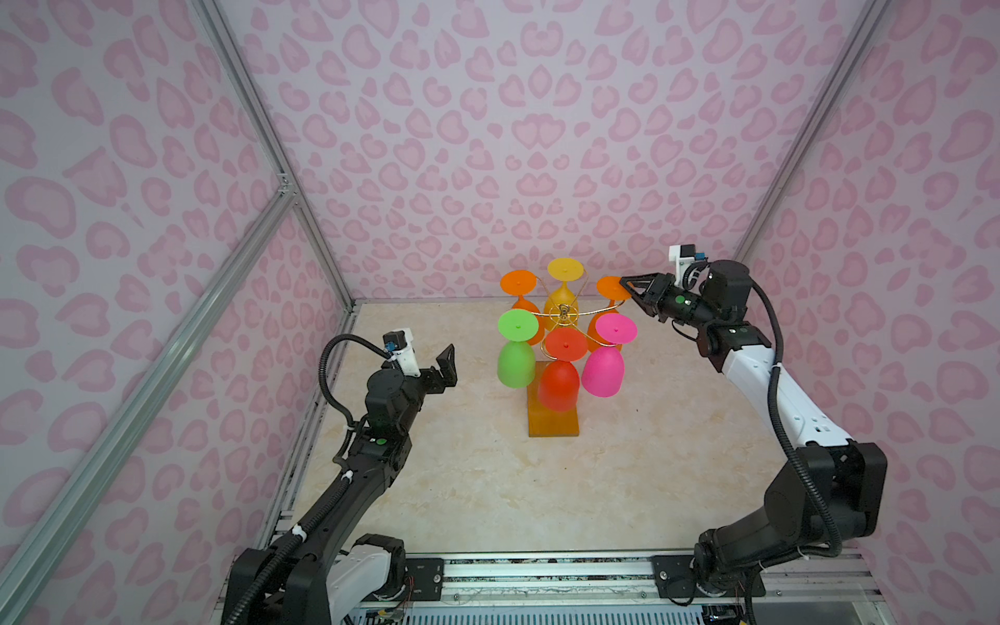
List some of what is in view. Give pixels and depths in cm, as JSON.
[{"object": "red wine glass", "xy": [560, 378], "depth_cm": 74.0}, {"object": "amber wooden rack base", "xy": [541, 421], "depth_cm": 94.1}, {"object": "green wine glass", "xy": [516, 354], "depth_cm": 77.1}, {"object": "aluminium base rail front", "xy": [840, 585], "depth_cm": 74.3}, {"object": "yellow wine glass", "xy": [561, 310], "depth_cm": 75.5}, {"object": "aluminium diagonal frame bar", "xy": [279, 201], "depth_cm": 88.8}]
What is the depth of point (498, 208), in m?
1.03
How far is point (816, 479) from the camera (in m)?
0.41
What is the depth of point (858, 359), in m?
0.79
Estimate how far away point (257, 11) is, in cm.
71.3
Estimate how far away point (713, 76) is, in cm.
80.7
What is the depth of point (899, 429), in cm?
70.4
